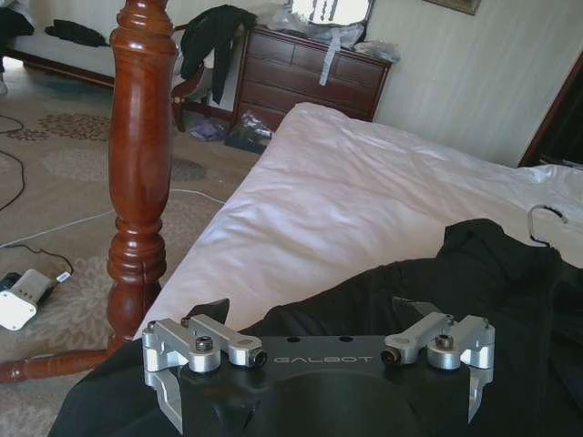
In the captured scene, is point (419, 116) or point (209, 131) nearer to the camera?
point (209, 131)

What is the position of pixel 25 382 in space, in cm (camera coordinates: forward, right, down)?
(86.0, -64.8, 38.6)

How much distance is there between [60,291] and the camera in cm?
113.6

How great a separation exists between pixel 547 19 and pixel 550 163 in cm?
162.3

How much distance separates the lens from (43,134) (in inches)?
85.69

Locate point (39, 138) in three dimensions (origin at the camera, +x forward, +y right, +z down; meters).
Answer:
(2.100, -1.498, -0.500)

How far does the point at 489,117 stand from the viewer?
11.003 feet

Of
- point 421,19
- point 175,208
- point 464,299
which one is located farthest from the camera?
point 421,19

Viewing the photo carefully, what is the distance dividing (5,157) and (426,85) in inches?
126.44

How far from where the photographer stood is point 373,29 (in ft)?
10.246

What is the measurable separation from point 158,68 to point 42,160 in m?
1.781

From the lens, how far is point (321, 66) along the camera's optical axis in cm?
284.6

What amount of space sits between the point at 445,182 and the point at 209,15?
223.9 cm

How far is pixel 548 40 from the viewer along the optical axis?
3041 millimetres

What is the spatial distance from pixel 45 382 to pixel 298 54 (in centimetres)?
268.8

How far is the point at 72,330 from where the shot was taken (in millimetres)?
1019

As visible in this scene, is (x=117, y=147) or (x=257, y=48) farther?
(x=257, y=48)

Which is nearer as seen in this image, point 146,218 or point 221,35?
point 146,218

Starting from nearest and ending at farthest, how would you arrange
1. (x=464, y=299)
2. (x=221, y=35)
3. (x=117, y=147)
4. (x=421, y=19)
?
(x=464, y=299) → (x=117, y=147) → (x=221, y=35) → (x=421, y=19)

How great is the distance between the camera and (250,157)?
2.745 meters

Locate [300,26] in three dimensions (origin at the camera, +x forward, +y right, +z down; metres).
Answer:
(2.798, 0.054, -1.542)

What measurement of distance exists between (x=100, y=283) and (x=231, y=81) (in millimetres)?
2475

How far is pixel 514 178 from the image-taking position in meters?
1.403
